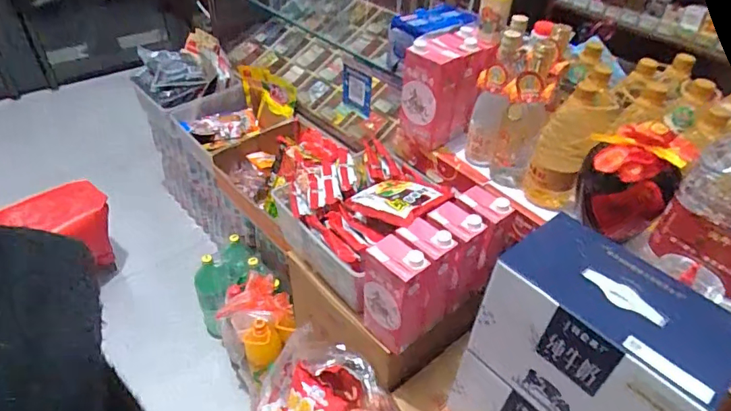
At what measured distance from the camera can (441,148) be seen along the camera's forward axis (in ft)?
3.427

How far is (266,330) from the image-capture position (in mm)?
1231

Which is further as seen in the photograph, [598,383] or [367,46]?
[367,46]

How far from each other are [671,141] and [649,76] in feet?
0.728

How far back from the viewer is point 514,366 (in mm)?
694

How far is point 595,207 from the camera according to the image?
0.747m

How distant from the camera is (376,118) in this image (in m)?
1.380

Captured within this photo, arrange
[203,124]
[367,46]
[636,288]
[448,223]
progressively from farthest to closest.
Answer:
1. [367,46]
2. [203,124]
3. [448,223]
4. [636,288]

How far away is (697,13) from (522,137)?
3.516 ft

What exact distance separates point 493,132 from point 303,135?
2.368 ft

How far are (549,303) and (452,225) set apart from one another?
264 millimetres

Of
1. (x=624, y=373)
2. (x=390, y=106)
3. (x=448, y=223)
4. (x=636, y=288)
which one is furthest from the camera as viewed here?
(x=390, y=106)

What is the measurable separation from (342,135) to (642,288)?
3.289 ft

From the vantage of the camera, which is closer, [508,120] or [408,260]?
[408,260]

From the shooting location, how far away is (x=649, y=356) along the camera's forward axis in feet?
1.746

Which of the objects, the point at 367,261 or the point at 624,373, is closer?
the point at 624,373

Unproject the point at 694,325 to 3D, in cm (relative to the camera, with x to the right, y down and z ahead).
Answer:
(39.5, 14.5, 56.6)

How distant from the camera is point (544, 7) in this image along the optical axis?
5.929ft

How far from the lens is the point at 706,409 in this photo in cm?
48.7

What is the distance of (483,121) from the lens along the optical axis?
0.913m

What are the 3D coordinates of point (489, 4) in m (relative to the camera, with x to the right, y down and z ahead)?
(0.238, -0.387, 0.905)

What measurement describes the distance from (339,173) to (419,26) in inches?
14.84

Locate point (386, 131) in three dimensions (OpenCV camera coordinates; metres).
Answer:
(0.061, -0.214, 1.363)
